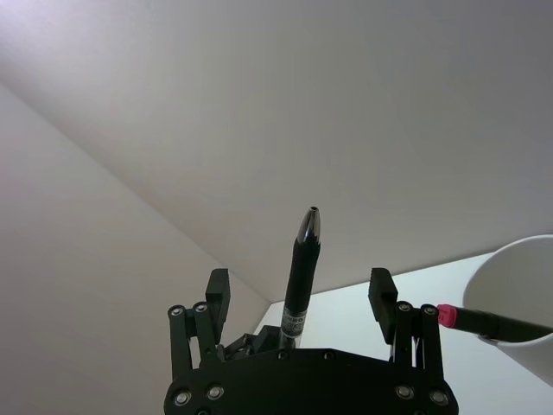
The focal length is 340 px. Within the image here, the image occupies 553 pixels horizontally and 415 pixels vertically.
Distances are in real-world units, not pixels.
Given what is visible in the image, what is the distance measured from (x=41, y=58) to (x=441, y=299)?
0.827m

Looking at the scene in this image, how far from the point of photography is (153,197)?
2.844ft

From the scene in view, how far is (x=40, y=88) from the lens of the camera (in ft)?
2.478

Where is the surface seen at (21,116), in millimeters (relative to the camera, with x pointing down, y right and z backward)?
(-225, -634, -829)

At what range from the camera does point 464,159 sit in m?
0.365

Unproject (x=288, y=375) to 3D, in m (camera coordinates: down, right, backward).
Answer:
(0.055, 0.003, -0.110)

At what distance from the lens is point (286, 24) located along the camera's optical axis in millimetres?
358

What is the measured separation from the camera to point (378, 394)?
4.04 inches

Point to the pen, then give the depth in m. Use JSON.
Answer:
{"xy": [302, 260], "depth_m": 0.154}

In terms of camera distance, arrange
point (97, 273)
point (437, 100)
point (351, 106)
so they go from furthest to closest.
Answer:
point (97, 273), point (351, 106), point (437, 100)

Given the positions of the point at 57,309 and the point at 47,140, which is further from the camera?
the point at 47,140

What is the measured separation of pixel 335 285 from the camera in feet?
2.325

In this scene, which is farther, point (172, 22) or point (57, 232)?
point (57, 232)

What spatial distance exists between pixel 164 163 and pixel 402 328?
2.155ft

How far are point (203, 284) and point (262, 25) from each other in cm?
71.4

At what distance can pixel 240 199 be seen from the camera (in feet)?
2.156

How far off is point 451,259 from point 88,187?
83.0 centimetres

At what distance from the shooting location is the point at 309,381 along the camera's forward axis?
0.354ft
